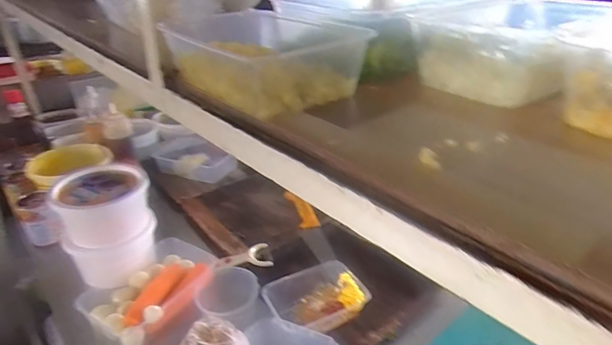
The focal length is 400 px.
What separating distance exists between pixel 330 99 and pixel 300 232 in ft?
2.196

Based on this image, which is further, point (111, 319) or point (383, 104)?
point (111, 319)

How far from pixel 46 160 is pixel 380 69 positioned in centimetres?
100.2

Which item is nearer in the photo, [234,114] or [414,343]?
[234,114]

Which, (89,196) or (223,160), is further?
(223,160)

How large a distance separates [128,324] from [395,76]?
61.3cm

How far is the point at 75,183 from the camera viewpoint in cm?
78.0

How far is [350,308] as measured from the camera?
2.282 feet

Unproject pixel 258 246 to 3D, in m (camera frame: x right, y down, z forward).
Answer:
(-0.102, 0.160, 0.870)

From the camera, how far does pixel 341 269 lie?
78.1 centimetres

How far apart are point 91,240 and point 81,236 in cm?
2.0

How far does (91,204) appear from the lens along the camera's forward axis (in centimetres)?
71.7

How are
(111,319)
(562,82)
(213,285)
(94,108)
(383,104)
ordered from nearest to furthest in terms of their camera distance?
(562,82) → (383,104) → (111,319) → (213,285) → (94,108)

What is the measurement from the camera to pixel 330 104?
0.304 meters

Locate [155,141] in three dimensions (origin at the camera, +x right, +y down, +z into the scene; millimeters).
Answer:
(-480, -98, 1273)

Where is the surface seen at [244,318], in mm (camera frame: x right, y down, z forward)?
(-107, 256, 701)

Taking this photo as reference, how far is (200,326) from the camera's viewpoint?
0.664 metres

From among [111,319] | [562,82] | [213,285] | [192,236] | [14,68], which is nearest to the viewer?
[562,82]

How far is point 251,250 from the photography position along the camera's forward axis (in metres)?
0.852

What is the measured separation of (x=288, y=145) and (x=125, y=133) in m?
0.951

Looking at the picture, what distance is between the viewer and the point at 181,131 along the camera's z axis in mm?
1266

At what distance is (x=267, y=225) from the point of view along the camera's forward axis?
3.227ft

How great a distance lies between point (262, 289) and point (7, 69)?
1.211m
